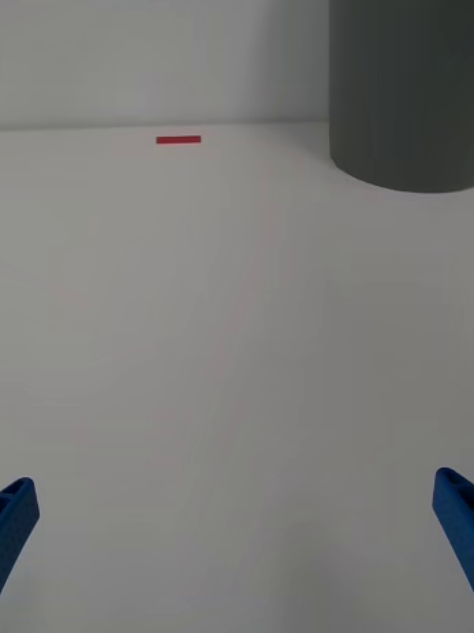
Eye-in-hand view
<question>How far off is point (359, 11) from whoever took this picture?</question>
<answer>Around 40.5 cm.</answer>
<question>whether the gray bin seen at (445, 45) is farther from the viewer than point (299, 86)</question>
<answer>no</answer>
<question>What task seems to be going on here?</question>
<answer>The open gripper is over a mostly empty white surface and isn't holding anything, so the specific task isn't clear.</answer>
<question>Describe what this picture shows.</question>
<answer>A white surface with a small red strip near its back edge and a dark gray rounded container-like object at the upper right, with two blue gripper fingertips at the lower left and right edges.</answer>
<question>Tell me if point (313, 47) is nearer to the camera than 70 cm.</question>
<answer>yes</answer>
